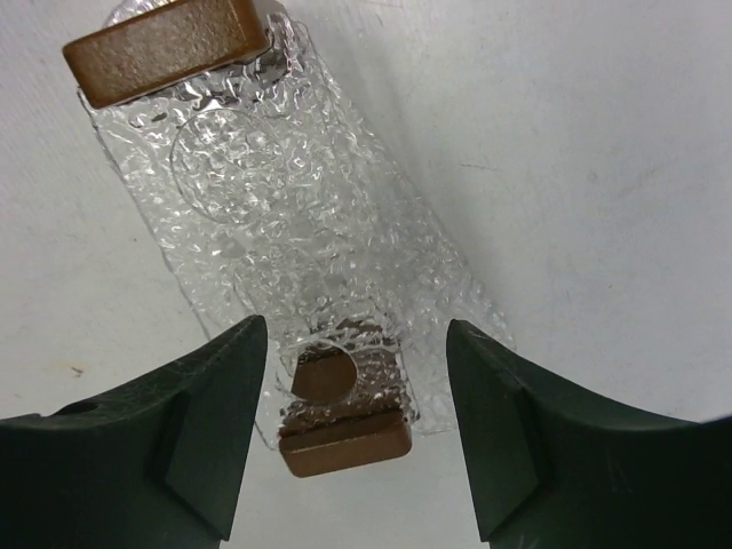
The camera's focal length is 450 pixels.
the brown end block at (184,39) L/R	Left
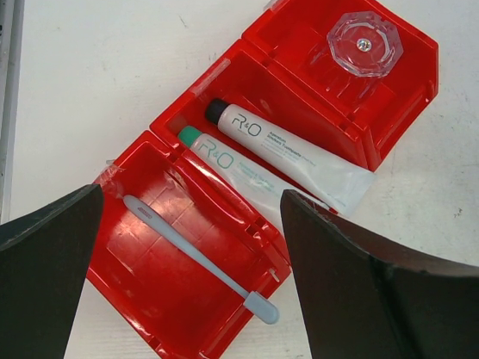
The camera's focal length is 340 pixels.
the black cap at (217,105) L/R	Right
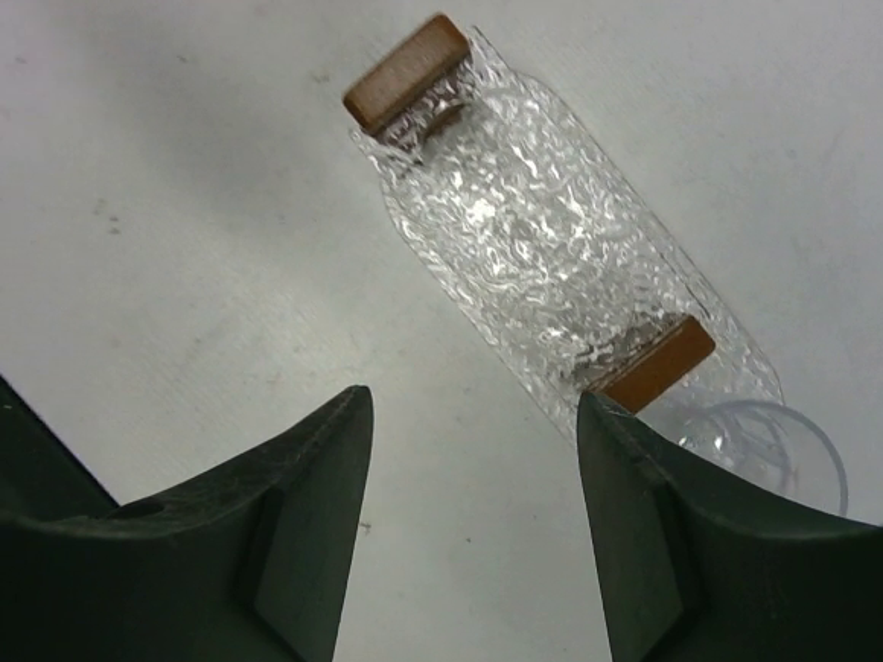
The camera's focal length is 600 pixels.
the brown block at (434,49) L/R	Left
